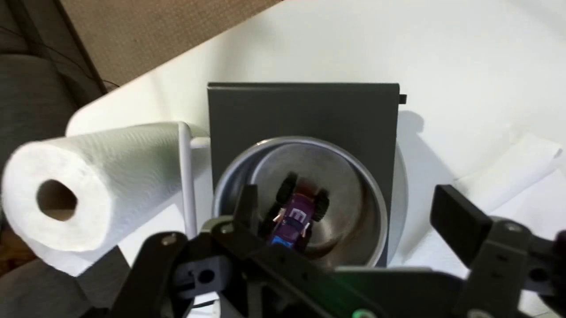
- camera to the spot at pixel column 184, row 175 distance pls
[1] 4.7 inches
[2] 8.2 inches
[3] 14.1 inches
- 3
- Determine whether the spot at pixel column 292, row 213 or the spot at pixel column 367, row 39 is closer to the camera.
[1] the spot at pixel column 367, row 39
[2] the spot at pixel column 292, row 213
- 2
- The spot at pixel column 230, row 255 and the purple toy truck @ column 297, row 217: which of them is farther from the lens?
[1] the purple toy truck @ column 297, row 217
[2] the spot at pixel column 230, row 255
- 1
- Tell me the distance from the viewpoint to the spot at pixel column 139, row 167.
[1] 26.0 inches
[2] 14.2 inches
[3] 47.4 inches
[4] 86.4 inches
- 2
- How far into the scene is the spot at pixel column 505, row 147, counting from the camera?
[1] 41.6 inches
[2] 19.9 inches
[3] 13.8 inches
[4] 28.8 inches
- 2
